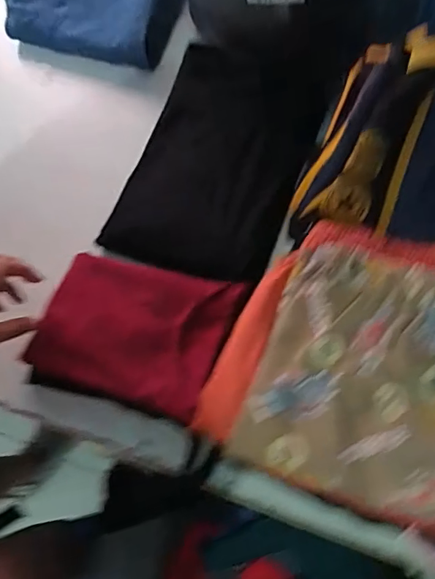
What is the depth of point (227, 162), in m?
0.574
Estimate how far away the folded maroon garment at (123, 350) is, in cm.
50.1
